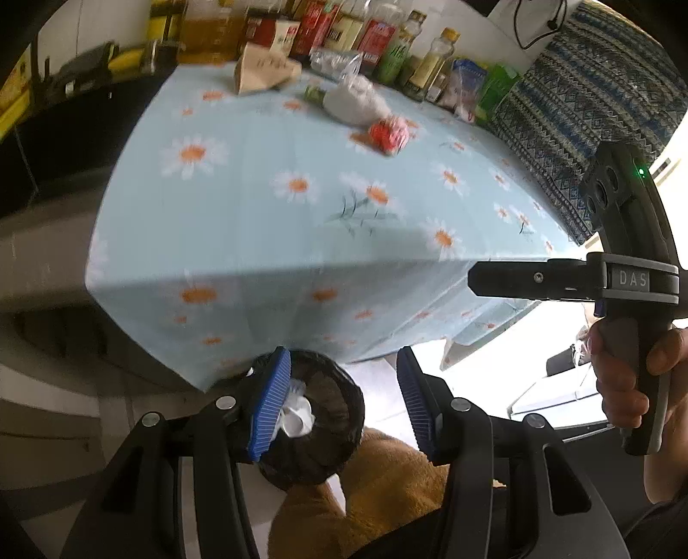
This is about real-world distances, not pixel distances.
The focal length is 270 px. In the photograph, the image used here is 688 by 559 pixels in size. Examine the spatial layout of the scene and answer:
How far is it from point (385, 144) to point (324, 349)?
13.54 inches

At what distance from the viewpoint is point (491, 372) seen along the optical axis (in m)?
1.298

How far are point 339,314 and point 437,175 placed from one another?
0.213m

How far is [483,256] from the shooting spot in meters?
0.260

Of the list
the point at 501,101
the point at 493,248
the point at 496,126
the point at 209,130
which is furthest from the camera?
the point at 496,126

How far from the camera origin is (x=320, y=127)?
0.264 meters

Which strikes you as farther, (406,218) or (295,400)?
(295,400)

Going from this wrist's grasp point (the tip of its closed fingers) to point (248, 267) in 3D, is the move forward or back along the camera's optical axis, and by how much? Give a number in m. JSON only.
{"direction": "forward", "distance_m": 0.029}

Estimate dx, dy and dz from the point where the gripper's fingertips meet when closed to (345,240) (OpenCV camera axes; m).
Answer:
(0.000, -0.070, 0.066)

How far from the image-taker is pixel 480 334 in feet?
2.458

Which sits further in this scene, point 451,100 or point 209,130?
point 451,100

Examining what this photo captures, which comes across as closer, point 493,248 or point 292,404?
point 493,248

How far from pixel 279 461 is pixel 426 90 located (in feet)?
2.641

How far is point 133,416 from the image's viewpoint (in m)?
0.636

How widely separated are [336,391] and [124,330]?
420 millimetres

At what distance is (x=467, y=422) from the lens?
0.065 m

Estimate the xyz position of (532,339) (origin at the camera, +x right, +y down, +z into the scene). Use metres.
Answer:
(1.386, 0.389, 1.580)

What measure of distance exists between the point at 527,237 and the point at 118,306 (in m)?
0.500

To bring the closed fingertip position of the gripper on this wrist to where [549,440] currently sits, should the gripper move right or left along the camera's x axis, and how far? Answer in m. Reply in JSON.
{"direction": "right", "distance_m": 0.060}

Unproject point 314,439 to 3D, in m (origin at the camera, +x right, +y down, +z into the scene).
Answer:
(-0.064, 0.313, 0.482)

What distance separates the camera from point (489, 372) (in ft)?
4.234

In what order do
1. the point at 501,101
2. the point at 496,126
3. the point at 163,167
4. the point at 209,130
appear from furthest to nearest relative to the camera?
the point at 496,126, the point at 501,101, the point at 209,130, the point at 163,167

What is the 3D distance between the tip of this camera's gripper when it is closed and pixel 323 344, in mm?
306

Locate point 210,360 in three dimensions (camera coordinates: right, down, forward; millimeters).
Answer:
(-198, 108, 342)

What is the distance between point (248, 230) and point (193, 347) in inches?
7.18

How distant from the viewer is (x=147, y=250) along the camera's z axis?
0.136 meters

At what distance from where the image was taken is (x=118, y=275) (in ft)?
0.397
